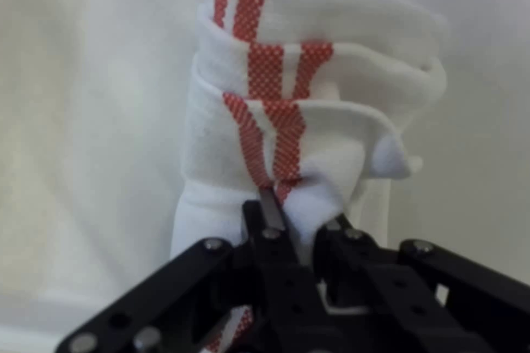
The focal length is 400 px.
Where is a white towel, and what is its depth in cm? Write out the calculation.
Pixel: (213, 157)
Edge pixels: (187, 112), (401, 136)
Apparent size = √((401 - 187)² + (136 - 112)²) = 215 px
True size ≈ 7.7 cm
Depth = focal length · true size / apparent size = 400 · 7.7 / 215 = 14.3 cm
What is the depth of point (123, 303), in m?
0.095
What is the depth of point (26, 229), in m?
0.202
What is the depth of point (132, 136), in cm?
18.9
